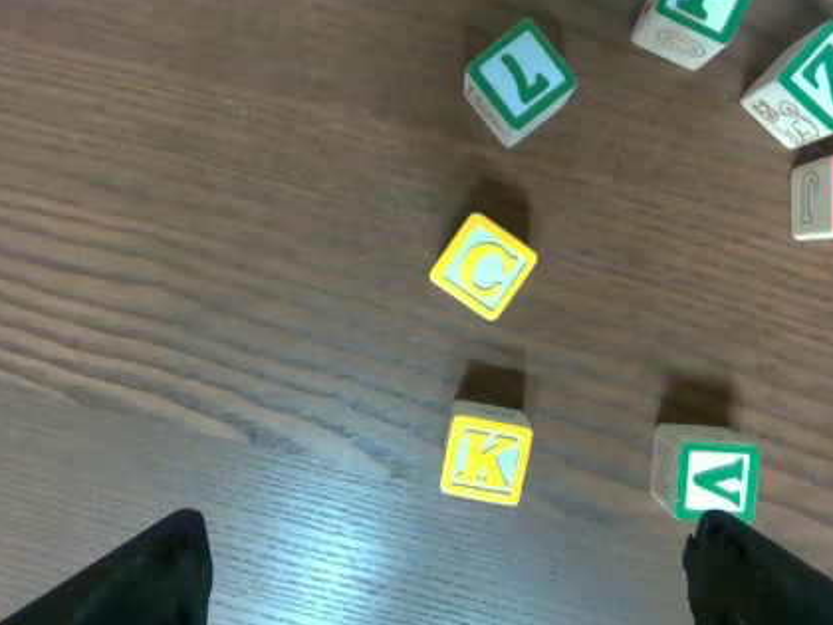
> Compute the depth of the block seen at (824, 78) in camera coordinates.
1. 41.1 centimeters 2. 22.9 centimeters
2
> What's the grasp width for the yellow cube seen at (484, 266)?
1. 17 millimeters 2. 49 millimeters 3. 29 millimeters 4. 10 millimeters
3
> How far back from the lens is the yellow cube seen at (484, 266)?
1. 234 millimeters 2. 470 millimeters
1
